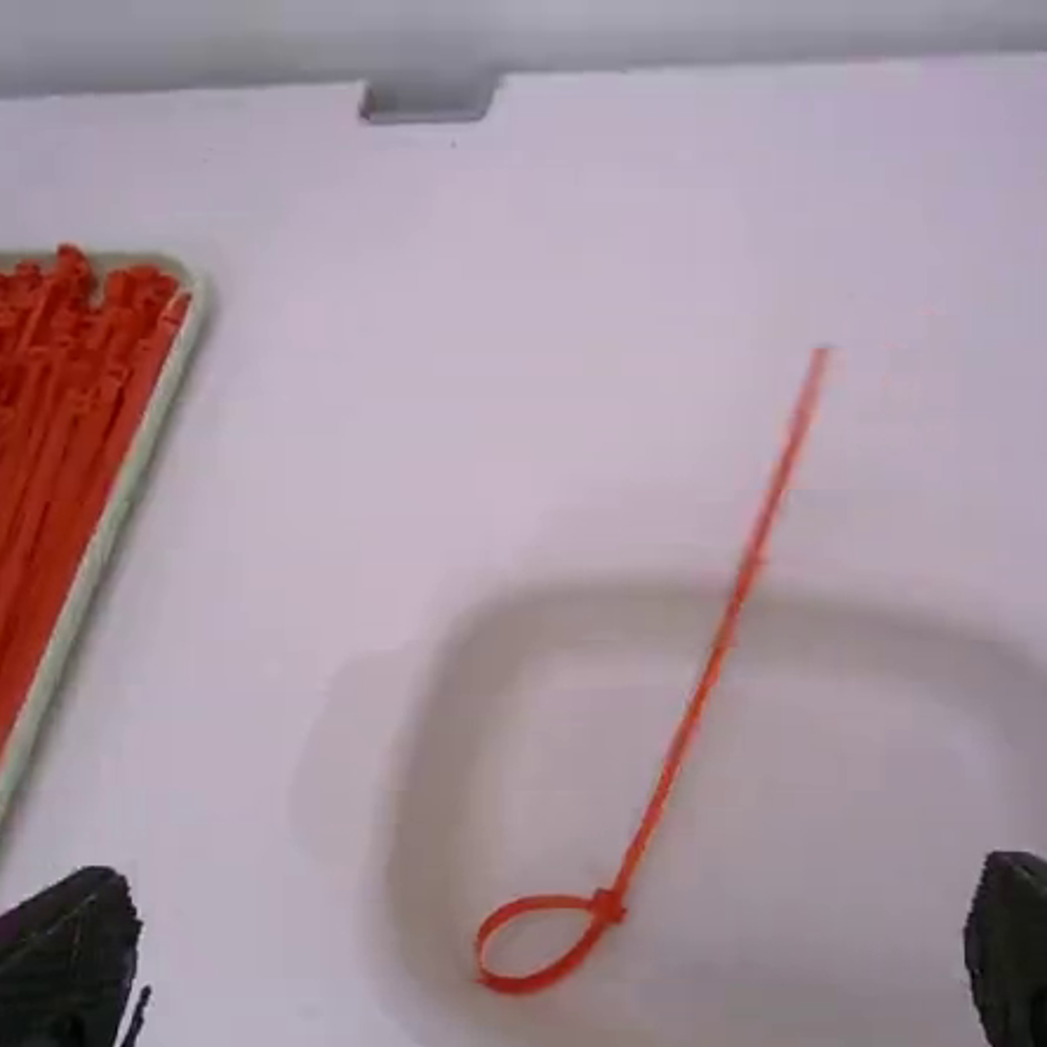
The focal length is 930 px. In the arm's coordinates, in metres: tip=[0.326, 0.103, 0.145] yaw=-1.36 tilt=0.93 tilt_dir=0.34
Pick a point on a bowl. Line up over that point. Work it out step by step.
Bowl: at (899, 803)
Where the gripper would land: (665, 988)
Offset right in the image: about 0.069 m
Offset up in the image: about 0.047 m
Image right, in the arm's axes = (cos(yaw), sin(yaw)) = (cos(-1.36), sin(-1.36)) = (0.209, -0.978)
Image up, in the arm's axes = (-sin(yaw), cos(yaw)) = (0.978, 0.209)
Move = offset right * image right + offset up * image up = 0.069 * (0.209, -0.978) + 0.047 * (0.978, 0.209) = (0.060, -0.058) m
New position = tip + move = (0.326, 0.103) + (0.060, -0.058) = (0.386, 0.045) m
Length of the move = sqrt(0.060^2 + (-0.058)^2) = 0.083 m
Already lined up (within 0.02 m)? 0.083 >= 0.02, so no
